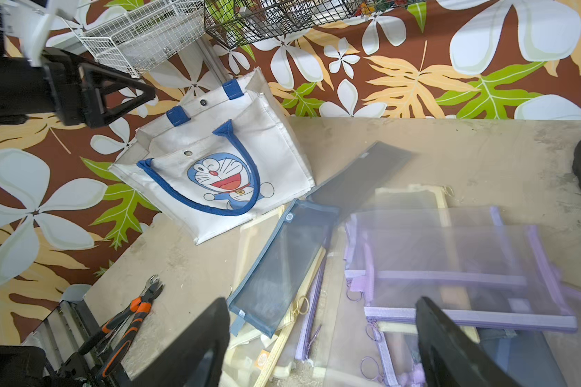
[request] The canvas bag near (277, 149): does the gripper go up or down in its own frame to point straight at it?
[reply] down
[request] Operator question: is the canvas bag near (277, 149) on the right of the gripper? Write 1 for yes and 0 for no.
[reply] 0
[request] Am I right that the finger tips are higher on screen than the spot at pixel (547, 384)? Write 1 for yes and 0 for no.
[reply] 1
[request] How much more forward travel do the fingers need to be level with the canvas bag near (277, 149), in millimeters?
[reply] 384mm
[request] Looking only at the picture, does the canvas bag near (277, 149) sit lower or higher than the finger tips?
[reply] higher
